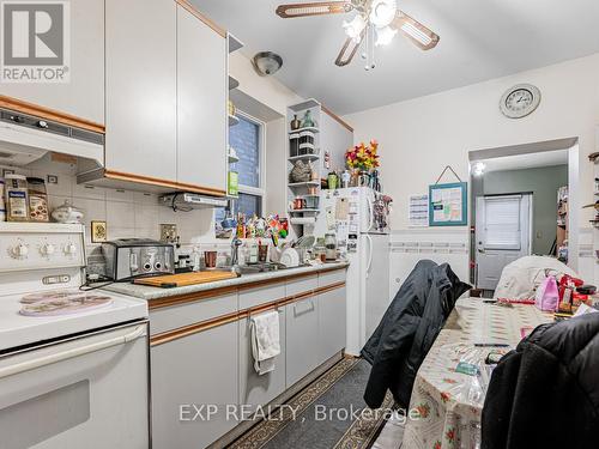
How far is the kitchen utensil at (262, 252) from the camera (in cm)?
248.8
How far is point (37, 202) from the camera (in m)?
1.355
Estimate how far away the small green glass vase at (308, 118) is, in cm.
295.7
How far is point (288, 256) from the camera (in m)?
2.336
